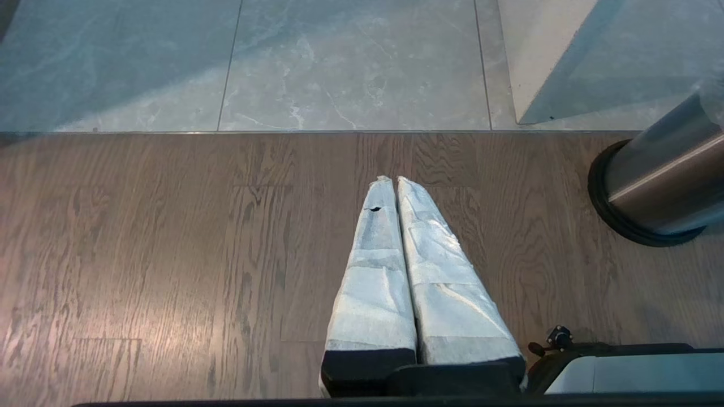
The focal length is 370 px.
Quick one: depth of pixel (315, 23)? Around 92.6 centimeters
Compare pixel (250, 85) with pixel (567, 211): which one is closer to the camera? Pixel (567, 211)
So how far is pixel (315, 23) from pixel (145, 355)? Around 82.5 centimeters
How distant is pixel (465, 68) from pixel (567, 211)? Around 39.8 centimeters
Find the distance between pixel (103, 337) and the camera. Around 66.7 centimeters
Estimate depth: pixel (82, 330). Around 67.2 centimeters
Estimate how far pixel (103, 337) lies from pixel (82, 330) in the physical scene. Around 4.4 centimeters
